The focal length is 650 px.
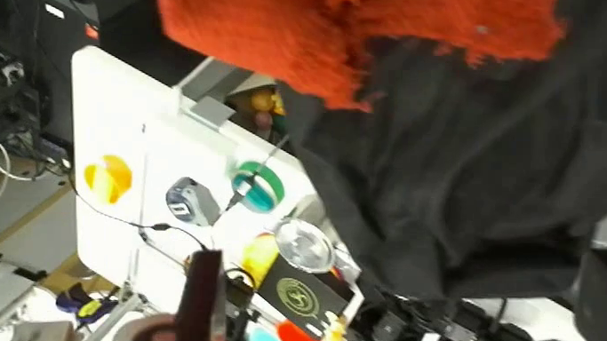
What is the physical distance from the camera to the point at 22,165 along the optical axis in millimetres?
1693

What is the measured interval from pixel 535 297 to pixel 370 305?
0.48m

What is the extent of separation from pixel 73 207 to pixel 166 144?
1.28 m

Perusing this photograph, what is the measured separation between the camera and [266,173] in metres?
0.93

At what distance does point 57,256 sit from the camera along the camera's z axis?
1.94m

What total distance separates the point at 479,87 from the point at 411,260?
12.0 cm

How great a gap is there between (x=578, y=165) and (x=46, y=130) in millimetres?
1388

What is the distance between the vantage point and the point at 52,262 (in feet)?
6.29

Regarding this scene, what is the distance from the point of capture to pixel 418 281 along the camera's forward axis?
1.270ft

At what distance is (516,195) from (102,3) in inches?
41.68

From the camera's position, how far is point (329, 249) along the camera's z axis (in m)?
0.89

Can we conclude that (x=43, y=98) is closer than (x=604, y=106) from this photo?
No

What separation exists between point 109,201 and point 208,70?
0.31 m

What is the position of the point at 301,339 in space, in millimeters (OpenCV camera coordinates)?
(-3, 285, 1081)

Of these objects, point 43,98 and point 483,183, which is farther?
point 43,98

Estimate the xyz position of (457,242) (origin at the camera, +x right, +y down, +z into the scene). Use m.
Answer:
(0.085, 0.040, 0.361)

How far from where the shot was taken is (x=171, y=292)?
1.26 meters

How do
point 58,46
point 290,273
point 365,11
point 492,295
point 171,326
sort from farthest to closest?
point 58,46 → point 290,273 → point 492,295 → point 365,11 → point 171,326

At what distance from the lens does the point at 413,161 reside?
0.34 metres

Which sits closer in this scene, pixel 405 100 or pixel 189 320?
pixel 189 320

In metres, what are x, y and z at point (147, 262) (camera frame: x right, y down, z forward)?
(-0.300, 0.178, 1.243)

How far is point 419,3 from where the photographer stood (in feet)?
0.85

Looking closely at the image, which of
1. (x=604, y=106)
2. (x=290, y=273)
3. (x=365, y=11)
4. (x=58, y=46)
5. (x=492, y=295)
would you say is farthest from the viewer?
(x=58, y=46)
